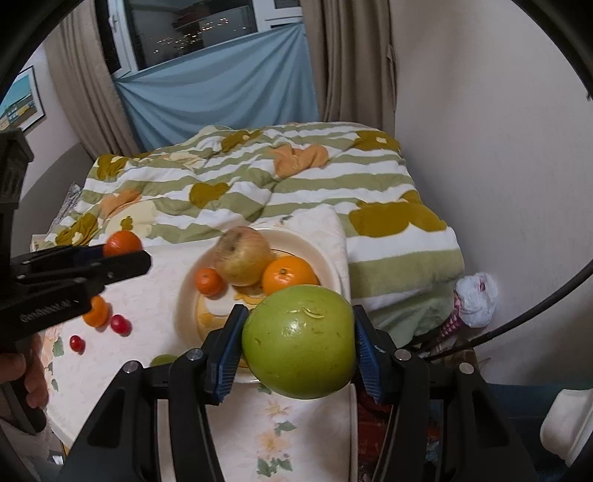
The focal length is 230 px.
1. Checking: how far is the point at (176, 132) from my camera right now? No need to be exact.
Roughly 1.27 metres.
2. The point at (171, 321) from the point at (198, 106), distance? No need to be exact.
Roughly 1.46 metres.
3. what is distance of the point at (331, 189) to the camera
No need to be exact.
Roughly 0.70 metres.
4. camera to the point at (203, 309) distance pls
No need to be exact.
Roughly 0.27 metres.
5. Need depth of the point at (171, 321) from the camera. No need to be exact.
Roughly 0.27 metres.
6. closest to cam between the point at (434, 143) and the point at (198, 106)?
The point at (434, 143).
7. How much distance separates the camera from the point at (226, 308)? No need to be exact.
Roughly 0.27 metres.
